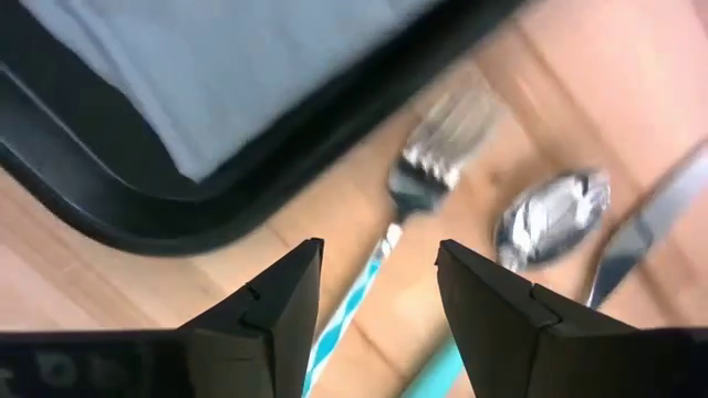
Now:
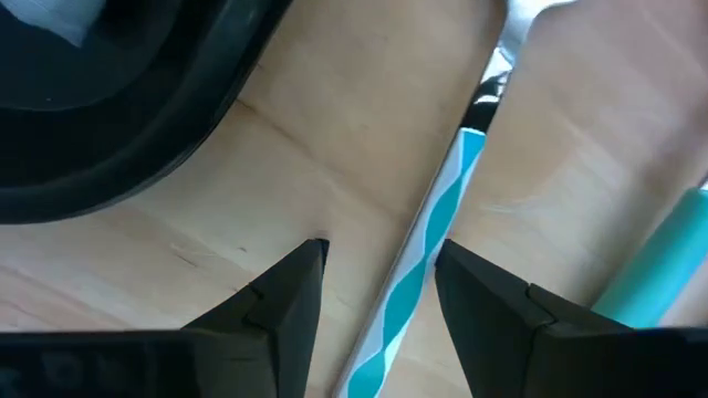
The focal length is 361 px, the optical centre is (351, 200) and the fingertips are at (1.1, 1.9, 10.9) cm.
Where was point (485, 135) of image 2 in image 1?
[379, 264]
